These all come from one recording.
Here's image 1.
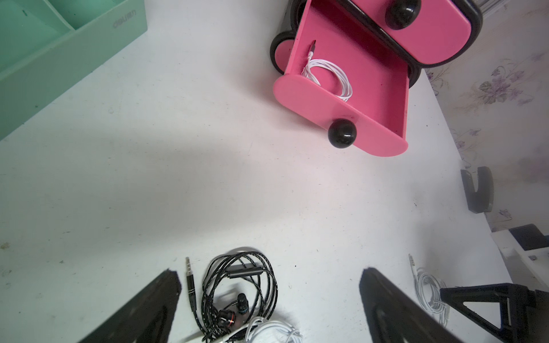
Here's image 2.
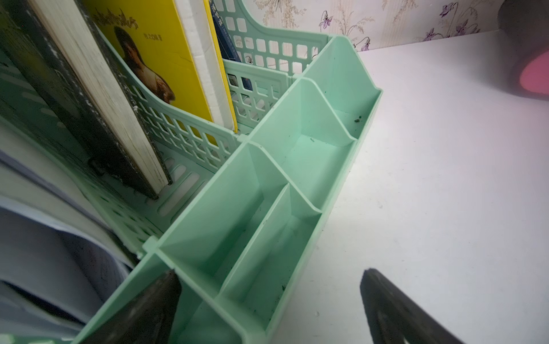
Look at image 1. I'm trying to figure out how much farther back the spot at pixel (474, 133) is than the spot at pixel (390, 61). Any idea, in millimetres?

It's 267 millimeters farther away.

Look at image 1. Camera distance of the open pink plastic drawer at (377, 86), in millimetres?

281 millimeters.

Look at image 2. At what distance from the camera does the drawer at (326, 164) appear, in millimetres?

Maybe 192 millimeters.

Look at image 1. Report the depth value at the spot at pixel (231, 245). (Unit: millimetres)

About 207 millimeters from the camera.

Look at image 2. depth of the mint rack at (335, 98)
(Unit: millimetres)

That's 251 millimeters.

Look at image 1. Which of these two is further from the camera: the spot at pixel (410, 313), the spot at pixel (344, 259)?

The spot at pixel (344, 259) is more distant.

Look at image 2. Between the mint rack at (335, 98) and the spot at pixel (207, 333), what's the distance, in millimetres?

I'd say 263 millimeters.

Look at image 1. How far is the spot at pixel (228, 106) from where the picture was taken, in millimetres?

The camera is 254 millimeters from the spot at pixel (228, 106).

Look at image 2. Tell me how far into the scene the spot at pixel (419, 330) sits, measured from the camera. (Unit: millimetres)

Maybe 61 millimeters.

